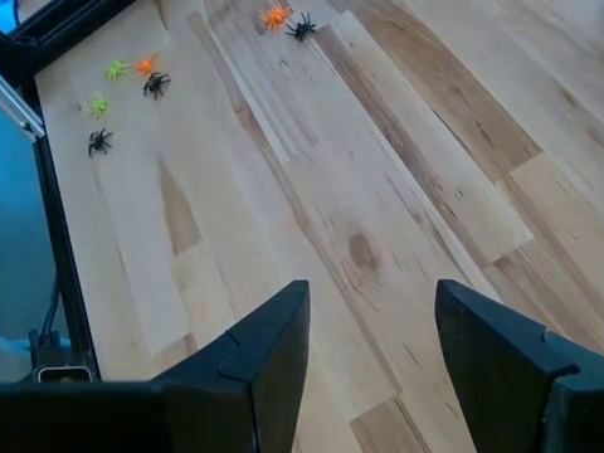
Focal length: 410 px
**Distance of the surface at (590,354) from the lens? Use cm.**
Depth: 6.3 cm.

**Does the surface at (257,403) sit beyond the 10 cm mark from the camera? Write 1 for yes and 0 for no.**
0

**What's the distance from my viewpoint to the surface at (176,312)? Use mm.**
Looks like 360 mm.

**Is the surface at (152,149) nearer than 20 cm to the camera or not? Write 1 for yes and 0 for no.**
0

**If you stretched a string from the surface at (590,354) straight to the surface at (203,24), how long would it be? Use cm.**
It's about 50.1 cm.

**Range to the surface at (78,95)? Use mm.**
Roughly 510 mm.

